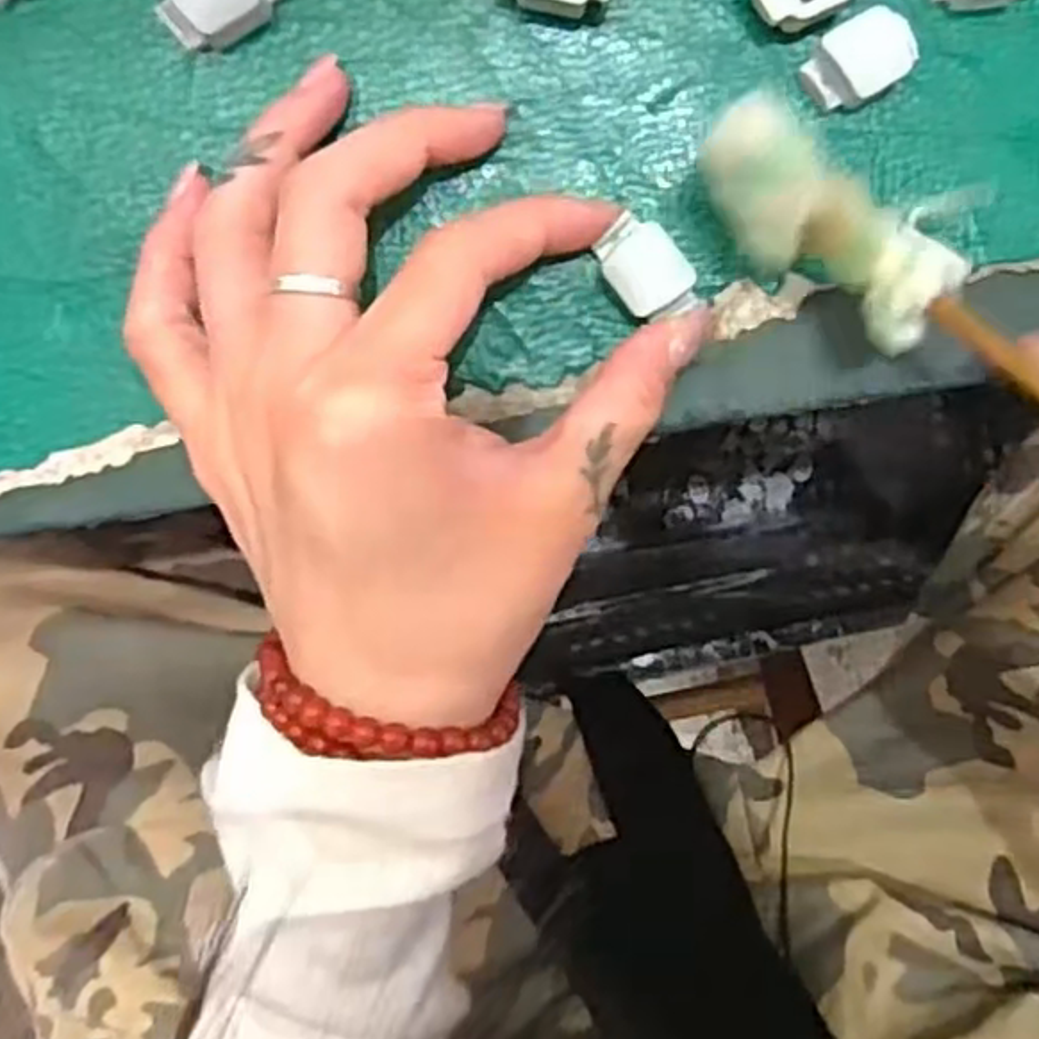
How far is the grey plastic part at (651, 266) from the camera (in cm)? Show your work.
Opposite edges: (619, 216), (685, 304)
Physical size ≈ 2.5 cm
Size in the image = sqrt((685 - 619)^2 + (304 - 216)^2) = 110 px
Focal length ≈ 1100 px
Distance from the camera = focal length * physical size / size in the image = 1100 * 2.5 / 110 = 25.0 cm
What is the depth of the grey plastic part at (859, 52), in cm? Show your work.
Opposite edges: (805, 92), (912, 28)
Physical size ≈ 2.9 cm
Size in the image = sqrt((912 - 805)^2 + (92 - 28)^2) = 125 px
Distance from the camera = focal length * physical size / size in the image = 1100 * 2.9 / 125 = 25.5 cm
